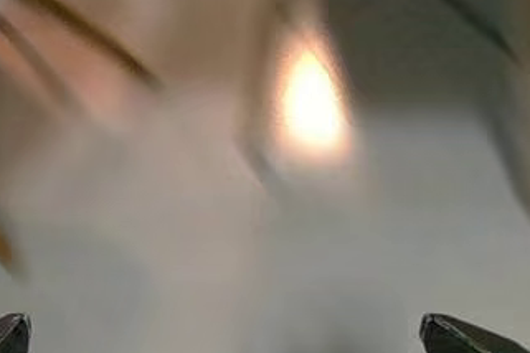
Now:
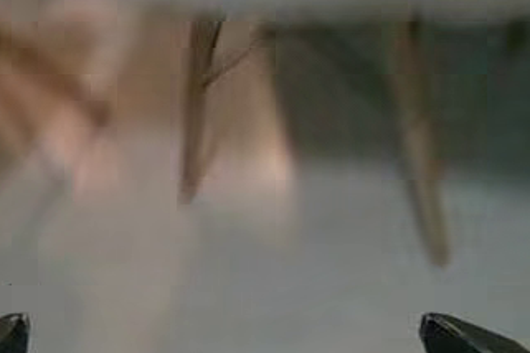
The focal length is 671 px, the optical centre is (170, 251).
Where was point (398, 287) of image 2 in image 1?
[496, 256]
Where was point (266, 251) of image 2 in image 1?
[343, 218]
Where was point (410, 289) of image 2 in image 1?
[509, 257]
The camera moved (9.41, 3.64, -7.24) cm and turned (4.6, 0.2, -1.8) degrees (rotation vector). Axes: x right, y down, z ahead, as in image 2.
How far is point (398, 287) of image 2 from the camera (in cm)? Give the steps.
Same point in image 1: (496, 256)
Lens distortion: small
Corrected for the turn = (496, 256) rotated by (-4.6, -0.2, 1.8) degrees = (493, 320)
Shift in x = 493 - 398 = 95 px
Pixels from centre = 493 - 170 = 323 px
Depth = (focal length · move right - pixels from centre · move ahead) / shift = (671 · 9.41 - 323 · (-7.24)) / 95 = (6314.11 - (-2338.52)) / 95 = 8652.63 / 95 = 91.1 cm
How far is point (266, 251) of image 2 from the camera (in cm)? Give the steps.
Same point in image 1: (343, 218)
Lens distortion: small
Corrected for the turn = (343, 218) rotated by (-4.6, -0.2, 1.8) degrees = (341, 277)
Shift in x = 341 - 266 = 75 px
Pixels from centre = 341 - 170 = 171 px
Depth = (focal length · move right - pixels from centre · move ahead) / shift = (671 · 9.41 - 171 · (-7.24)) / 75 = (6314.11 - (-1238.04)) / 75 = 7552.15 / 75 = 100.7 cm
